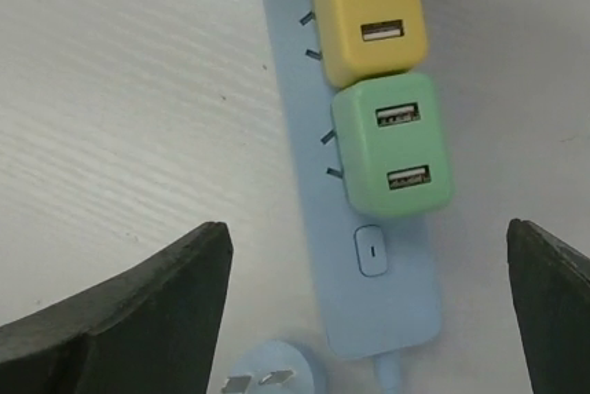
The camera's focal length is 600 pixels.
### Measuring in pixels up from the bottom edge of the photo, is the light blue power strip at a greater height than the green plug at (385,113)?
no

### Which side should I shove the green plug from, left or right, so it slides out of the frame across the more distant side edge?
right

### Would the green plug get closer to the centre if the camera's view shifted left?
no

